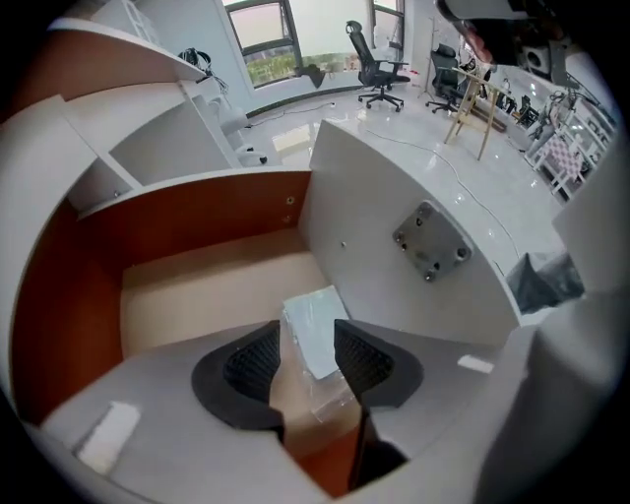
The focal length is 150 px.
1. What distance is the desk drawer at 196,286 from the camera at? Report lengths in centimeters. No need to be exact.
approximately 15 cm
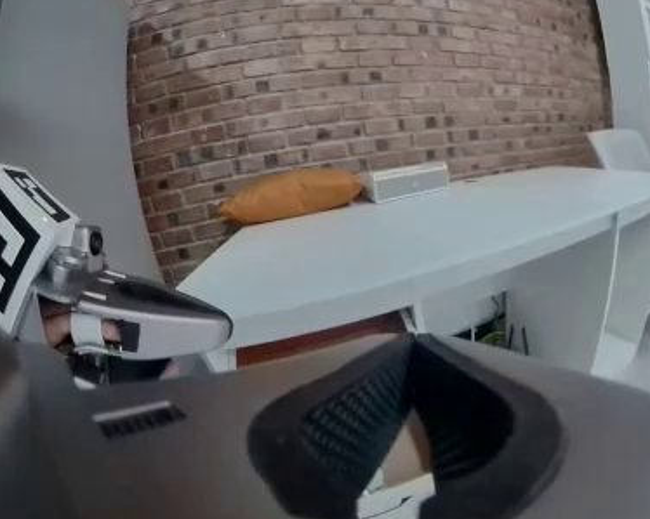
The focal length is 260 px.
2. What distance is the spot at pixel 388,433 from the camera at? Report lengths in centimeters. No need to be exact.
approximately 10 cm
